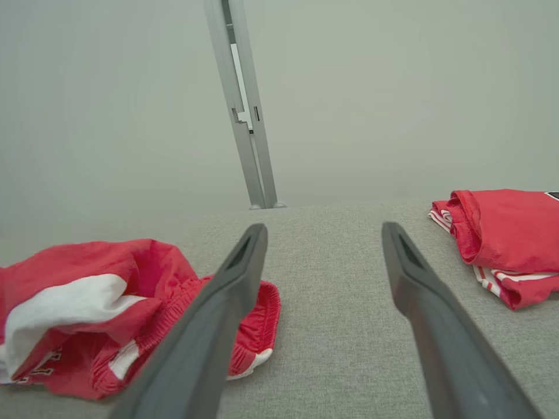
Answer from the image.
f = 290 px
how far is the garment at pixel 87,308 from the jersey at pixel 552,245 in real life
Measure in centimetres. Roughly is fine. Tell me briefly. About 40 cm.
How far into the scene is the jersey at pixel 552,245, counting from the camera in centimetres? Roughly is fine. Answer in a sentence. It's about 25 cm away.
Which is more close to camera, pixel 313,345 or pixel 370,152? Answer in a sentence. Pixel 313,345 sits closer.
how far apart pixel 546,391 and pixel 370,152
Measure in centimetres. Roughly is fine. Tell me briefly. 60 cm or so.
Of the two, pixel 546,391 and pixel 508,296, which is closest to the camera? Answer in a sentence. It's pixel 546,391.
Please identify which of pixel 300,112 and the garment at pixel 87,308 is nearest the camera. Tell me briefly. Closer: the garment at pixel 87,308
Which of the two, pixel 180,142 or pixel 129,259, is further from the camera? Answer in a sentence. That's pixel 180,142.
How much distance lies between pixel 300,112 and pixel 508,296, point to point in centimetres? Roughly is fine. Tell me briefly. Just about 58 cm.
